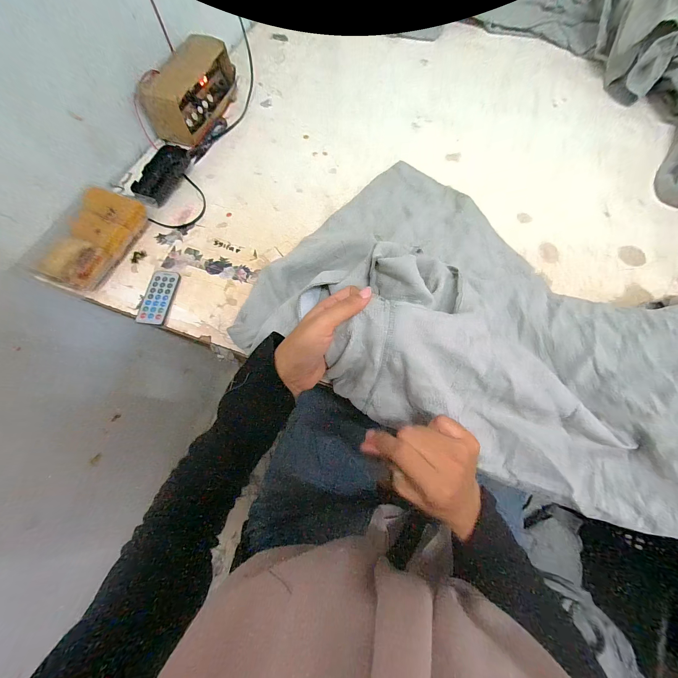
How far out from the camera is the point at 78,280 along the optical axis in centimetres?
38.4

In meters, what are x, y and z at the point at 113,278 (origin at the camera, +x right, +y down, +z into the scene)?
(-0.323, -0.086, 0.410)

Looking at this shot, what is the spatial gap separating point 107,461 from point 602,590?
1274 mm

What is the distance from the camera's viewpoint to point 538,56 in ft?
1.864

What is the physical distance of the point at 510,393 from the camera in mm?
301

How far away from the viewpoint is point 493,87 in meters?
0.557

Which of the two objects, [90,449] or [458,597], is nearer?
[458,597]

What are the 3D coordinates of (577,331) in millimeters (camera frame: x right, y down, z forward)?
(289, -9, 346)

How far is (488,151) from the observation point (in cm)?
50.7

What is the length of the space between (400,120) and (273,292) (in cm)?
42.7

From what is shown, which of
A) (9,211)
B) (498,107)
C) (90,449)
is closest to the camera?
(9,211)

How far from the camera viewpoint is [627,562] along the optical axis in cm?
71.1

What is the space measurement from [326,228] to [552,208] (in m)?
0.360

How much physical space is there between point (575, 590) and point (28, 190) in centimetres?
130.8

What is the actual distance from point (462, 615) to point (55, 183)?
69.9cm

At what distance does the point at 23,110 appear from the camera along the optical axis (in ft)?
1.172

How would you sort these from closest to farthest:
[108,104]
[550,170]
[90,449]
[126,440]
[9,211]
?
[9,211] → [108,104] → [550,170] → [90,449] → [126,440]

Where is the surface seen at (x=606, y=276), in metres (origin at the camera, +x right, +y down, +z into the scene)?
(0.385, -0.090, 0.411)

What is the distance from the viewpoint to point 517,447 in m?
0.319

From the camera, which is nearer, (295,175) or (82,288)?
(82,288)

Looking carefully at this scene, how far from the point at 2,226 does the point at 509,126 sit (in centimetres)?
79.6

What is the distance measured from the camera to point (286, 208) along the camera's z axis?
0.458 metres

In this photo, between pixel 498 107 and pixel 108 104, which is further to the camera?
pixel 498 107
